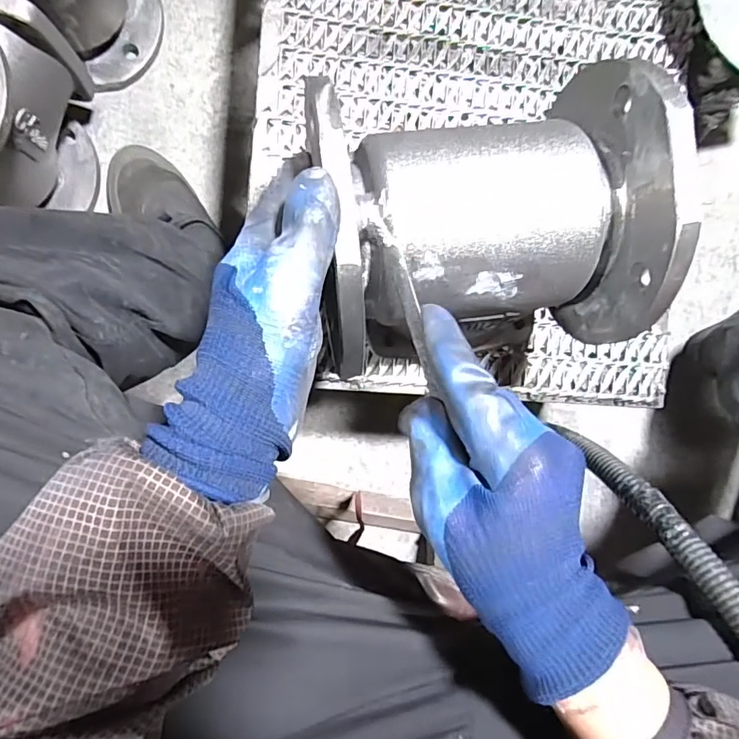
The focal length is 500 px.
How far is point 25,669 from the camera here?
18.3cm

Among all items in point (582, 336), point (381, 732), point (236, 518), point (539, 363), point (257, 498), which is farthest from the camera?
point (539, 363)

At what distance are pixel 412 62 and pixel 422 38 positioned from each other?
23 millimetres

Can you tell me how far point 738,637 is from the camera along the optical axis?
0.280 meters

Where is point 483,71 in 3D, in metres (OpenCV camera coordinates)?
(0.101, -0.262, 0.443)

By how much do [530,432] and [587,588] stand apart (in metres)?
0.077

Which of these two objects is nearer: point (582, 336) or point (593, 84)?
point (593, 84)

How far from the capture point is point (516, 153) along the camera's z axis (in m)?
0.283

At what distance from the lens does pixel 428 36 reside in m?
0.437

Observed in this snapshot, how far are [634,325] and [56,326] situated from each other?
13.22 inches

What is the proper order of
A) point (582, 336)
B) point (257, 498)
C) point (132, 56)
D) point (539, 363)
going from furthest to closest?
point (132, 56)
point (539, 363)
point (582, 336)
point (257, 498)

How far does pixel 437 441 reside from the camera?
24.8 cm

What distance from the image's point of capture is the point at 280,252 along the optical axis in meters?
0.213

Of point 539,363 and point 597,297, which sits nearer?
point 597,297

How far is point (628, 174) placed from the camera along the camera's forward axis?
29.5 centimetres

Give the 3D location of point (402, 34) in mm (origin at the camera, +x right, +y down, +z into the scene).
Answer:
(28, -289, 434)

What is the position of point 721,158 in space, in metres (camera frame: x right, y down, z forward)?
(0.486, -0.291, 0.694)

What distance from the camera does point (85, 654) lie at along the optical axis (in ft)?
0.605

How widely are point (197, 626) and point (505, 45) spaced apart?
0.497m

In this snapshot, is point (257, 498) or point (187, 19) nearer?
point (257, 498)

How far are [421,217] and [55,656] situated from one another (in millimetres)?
252

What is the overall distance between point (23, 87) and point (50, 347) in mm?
351

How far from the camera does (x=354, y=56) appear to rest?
16.89 inches
